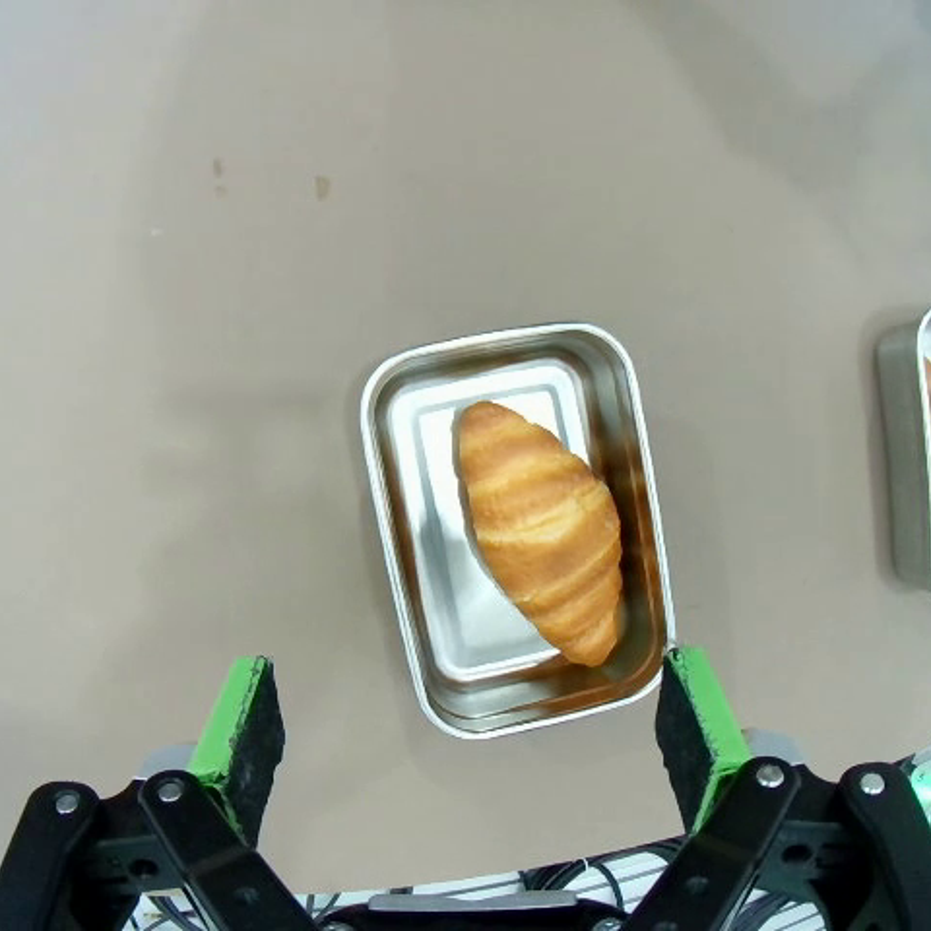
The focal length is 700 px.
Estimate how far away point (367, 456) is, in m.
0.337
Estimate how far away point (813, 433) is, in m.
0.382
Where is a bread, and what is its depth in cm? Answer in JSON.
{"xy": [544, 514], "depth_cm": 32.0}
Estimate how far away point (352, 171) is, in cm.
34.9
